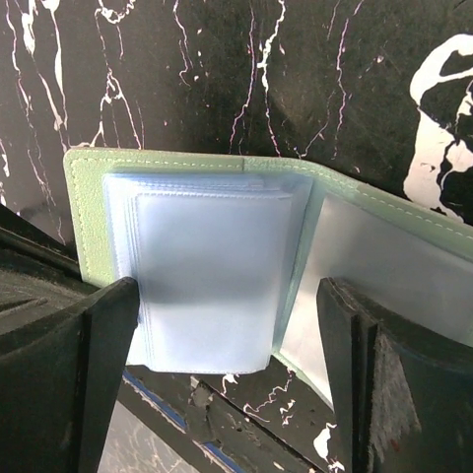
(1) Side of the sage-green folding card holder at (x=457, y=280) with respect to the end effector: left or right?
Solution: right
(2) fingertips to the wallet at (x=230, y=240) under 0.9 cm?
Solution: no
